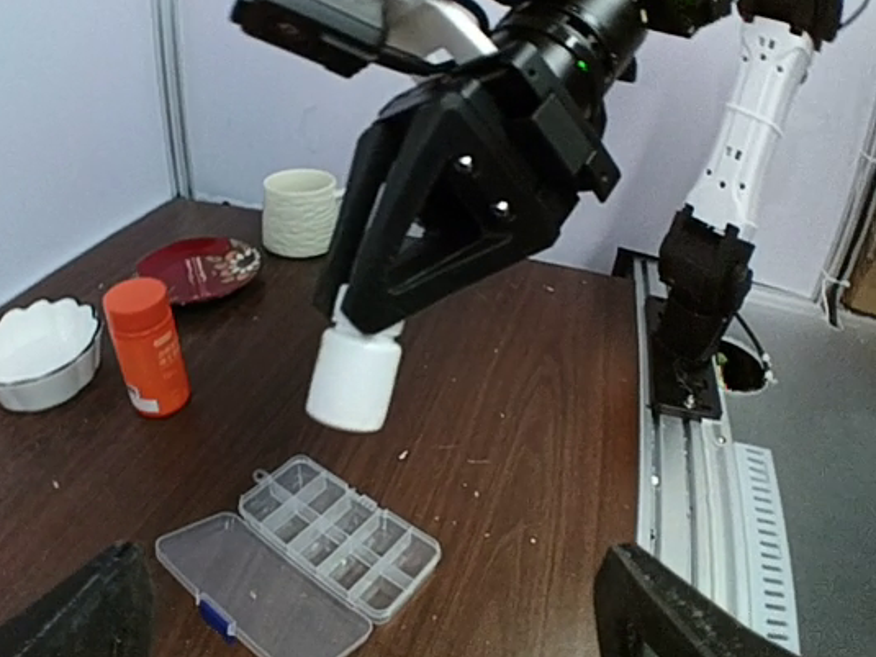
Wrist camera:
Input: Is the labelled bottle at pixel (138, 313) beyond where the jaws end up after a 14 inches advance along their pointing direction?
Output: No
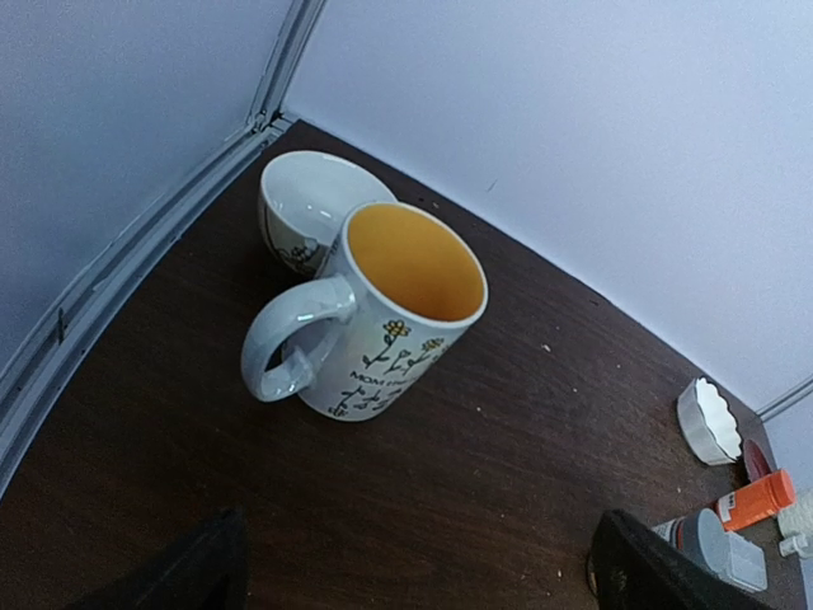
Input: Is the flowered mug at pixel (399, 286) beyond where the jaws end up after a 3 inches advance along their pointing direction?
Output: Yes
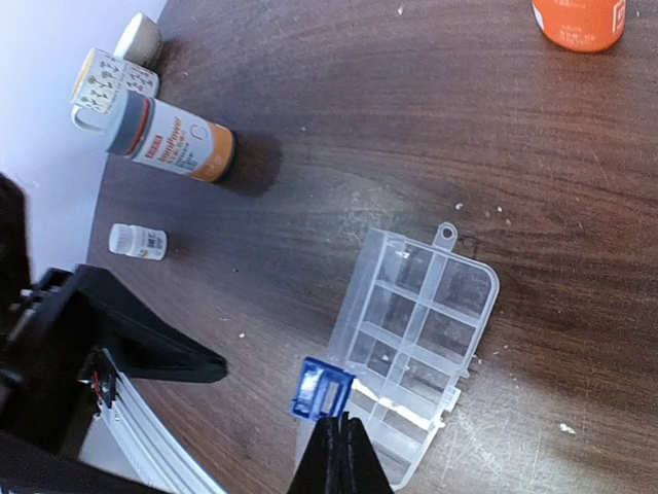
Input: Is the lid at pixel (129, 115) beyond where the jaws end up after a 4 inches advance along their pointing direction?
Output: Yes
